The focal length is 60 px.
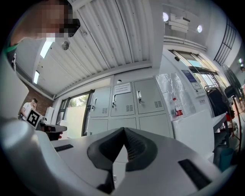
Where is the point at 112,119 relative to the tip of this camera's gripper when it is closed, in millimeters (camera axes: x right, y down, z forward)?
(-108, 160, 475)

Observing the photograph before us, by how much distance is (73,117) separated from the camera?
72.88 inches

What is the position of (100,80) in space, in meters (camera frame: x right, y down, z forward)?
(-0.726, -0.594, 1.719)

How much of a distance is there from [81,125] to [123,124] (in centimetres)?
189.2

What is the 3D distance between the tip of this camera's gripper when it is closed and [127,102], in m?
0.525

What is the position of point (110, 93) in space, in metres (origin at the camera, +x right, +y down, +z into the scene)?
(-0.177, -0.081, 0.757)

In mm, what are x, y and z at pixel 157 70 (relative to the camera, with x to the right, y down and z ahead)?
(925, -789, 1341)

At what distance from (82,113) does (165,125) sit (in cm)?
229.0

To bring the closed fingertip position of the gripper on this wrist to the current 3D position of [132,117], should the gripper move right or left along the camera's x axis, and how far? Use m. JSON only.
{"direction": "right", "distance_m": 0.096}

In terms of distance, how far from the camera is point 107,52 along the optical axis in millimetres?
1242

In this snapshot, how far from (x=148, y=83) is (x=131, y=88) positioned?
0.226 meters

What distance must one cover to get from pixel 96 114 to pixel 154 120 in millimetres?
632

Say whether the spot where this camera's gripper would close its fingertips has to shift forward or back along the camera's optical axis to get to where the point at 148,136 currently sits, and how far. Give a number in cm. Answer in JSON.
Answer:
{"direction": "back", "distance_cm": 3.7}

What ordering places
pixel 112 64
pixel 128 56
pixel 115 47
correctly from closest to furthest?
pixel 115 47 → pixel 128 56 → pixel 112 64

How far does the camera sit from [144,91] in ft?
2.072

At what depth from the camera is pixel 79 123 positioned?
164.9 centimetres

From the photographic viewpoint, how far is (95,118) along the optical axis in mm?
642

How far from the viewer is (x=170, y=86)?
637mm

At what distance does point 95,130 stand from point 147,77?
58.16 inches

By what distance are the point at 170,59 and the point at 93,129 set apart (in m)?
2.734

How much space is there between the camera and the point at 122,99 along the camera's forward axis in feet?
2.170

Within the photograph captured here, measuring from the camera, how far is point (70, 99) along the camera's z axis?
8.117ft

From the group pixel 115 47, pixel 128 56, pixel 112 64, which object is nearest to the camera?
pixel 115 47

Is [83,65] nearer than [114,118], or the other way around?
[114,118]

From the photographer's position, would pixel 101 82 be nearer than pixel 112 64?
No

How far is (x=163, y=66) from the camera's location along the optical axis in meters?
1.355

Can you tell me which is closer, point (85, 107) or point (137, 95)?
point (137, 95)
